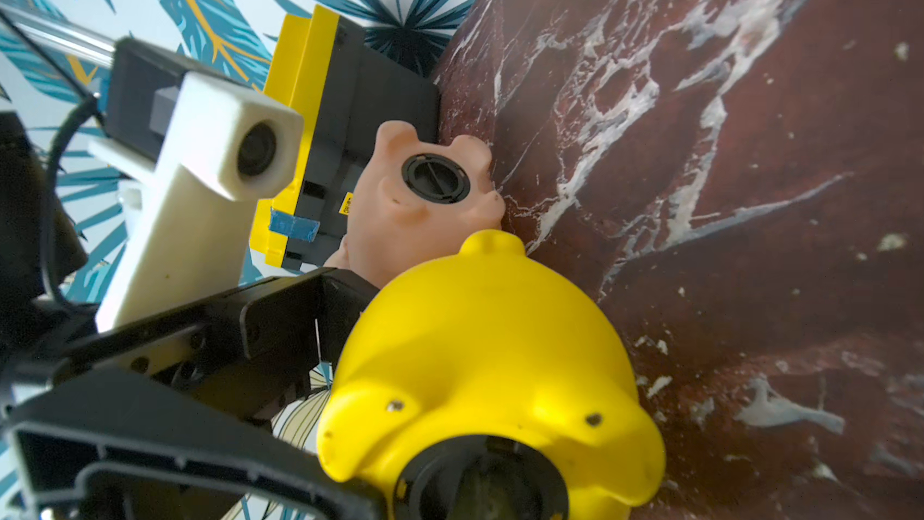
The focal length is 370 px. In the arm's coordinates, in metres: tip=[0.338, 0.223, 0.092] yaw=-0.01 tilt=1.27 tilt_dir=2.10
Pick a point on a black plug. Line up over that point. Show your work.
Black plug: at (533, 499)
Going straight down, the gripper lands at: (480, 487)
Error right in the picture ≈ 0.009 m
Error up in the picture ≈ -0.003 m
Picture right, in the arm's axes = (cos(yaw), sin(yaw)) = (cos(-0.01), sin(-0.01)) = (1.000, -0.010)
Picture up, in the arm's axes = (-sin(yaw), cos(yaw)) = (0.010, 1.000)
Move = error right × picture right + error up × picture up = 0.009 × (1.000, -0.010) + (-0.003) × (0.010, 1.000) = (0.009, -0.003) m
Target = tip + move = (0.338, 0.223) + (0.009, -0.003) = (0.347, 0.220) m
Length of the move = √(0.009² + (-0.003)²) = 0.009 m
Lined up to begin with (within 0.02 m)? 0.009 < 0.02, so yes
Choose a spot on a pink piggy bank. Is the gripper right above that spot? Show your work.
Pink piggy bank: at (417, 205)
Going straight down, the gripper lands at: (480, 487)
Error right in the picture ≈ -0.066 m
Error up in the picture ≈ 0.129 m
Picture right, in the arm's axes = (cos(yaw), sin(yaw)) = (cos(-0.01), sin(-0.01)) = (1.000, -0.010)
Picture up, in the arm's axes = (-sin(yaw), cos(yaw)) = (0.010, 1.000)
Move = error right × picture right + error up × picture up = -0.066 × (1.000, -0.010) + 0.129 × (0.010, 1.000) = (-0.065, 0.130) m
Target = tip + move = (0.338, 0.223) + (-0.065, 0.130) = (0.273, 0.353) m
Length of the move = √((-0.065)² + 0.130²) = 0.145 m
Lined up (within 0.02 m)? 0.145 ≥ 0.02, so no
